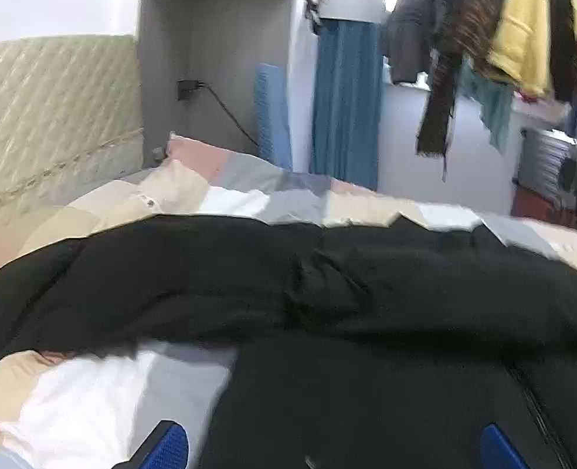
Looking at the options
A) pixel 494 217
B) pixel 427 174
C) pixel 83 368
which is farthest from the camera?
pixel 427 174

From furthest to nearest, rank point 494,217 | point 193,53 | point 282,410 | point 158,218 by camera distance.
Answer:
1. point 193,53
2. point 494,217
3. point 158,218
4. point 282,410

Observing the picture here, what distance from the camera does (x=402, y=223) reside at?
64.7 centimetres

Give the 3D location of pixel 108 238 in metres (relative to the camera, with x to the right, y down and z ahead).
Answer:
(-0.237, -0.007, 0.436)

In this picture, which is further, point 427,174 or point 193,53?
point 427,174

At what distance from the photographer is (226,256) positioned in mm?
454

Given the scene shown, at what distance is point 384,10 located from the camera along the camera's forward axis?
5.740 ft

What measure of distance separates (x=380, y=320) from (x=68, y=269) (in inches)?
15.48

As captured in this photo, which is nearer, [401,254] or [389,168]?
[401,254]

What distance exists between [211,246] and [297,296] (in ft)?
0.429

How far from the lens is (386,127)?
7.042ft

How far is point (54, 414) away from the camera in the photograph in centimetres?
28.0

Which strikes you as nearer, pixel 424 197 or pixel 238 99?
pixel 238 99

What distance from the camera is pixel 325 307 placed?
0.387 meters

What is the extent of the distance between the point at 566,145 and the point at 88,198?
6.850 feet

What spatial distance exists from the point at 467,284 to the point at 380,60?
193.5 centimetres

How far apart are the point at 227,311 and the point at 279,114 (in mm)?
920

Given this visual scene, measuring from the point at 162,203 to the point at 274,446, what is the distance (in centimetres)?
55.4

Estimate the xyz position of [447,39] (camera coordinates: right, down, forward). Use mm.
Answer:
(536, -757, 1108)

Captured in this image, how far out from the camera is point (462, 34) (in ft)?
3.217

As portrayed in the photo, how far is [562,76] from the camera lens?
955 mm

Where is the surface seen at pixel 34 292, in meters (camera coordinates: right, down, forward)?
(-0.339, 0.052, 0.390)

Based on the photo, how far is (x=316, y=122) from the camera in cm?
208.6
